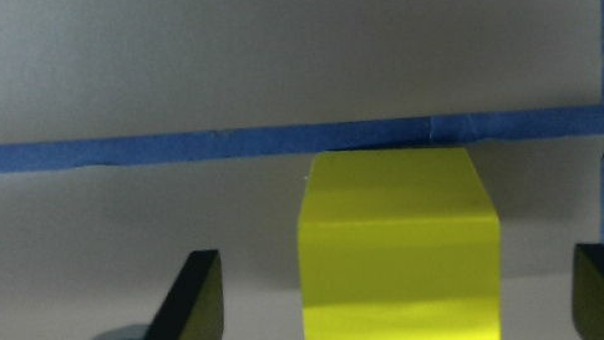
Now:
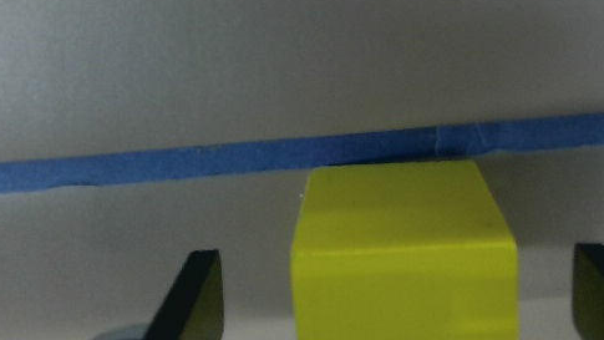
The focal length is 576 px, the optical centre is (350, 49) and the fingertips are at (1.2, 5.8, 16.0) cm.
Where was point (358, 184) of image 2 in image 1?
[358, 166]
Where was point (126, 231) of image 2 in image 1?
[144, 208]
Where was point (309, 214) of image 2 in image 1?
[313, 193]
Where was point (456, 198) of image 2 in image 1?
[447, 177]
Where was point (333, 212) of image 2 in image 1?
[336, 187]
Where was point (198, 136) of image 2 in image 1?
[212, 121]
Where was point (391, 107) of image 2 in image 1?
[390, 98]
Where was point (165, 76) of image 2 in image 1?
[183, 66]
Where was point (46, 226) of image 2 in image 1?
[70, 202]
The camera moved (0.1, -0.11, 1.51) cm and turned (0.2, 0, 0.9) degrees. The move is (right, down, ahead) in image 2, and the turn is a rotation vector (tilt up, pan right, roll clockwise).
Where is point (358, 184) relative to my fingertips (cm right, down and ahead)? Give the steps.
Match in image 1: (358, 166)
Lens distortion: small
Corrected for the turn = (358, 166) rotated by (-0.2, 0, -0.9) degrees = (360, 168)
Disparity in y = 168 - 184 = -16 px
Pixels from centre = 168 - 49 = 119 px
Depth = (focal length * move down - pixels from centre * move ahead) / disparity = (576 * (-0.11) - 119 * 1.51) / (-16) = (-63.36 - 179.69) / (-16) = -243.05 / (-16) = 15.2 cm
Right of the camera = (x - centre x) * depth / focal length = (358 - 350) * 15.2 / 576 = 0.2 cm
Down from the camera = (y - centre y) * depth / focal length = (184 - 49) * 15.2 / 576 = 3.6 cm
Offset = (right, down, depth) - fingertips = (0.2, 3.6, 15.2) - (1.2, 5.8, 16.0) = (-1.0, -2.2, -0.8) cm
Between the fingers? no
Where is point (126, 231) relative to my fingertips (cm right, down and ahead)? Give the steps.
Match in image 1: (144, 208)
Lens distortion: small
Corrected for the turn = (144, 208) rotated by (-0.2, 0, -0.9) degrees = (146, 213)
Disparity in x = 146 - 126 = 20 px
Pixels from centre = 146 - 350 = -204 px
Depth = (focal length * move right - pixels from centre * move ahead) / disparity = (576 * 0.1 - (-204) * 1.51) / 20 = (57.6 - (-308.04)) / 20 = 365.64 / 20 = 18.3 cm
Right of the camera = (x - centre x) * depth / focal length = (126 - 350) * 18.3 / 576 = -7.1 cm
Down from the camera = (y - centre y) * depth / focal length = (231 - 49) * 18.3 / 576 = 5.8 cm
Offset = (right, down, depth) - fingertips = (-7.1, 5.8, 18.3) - (1.2, 5.8, 16.0) = (-8.3, 0.0, 2.3) cm
Between the fingers? no
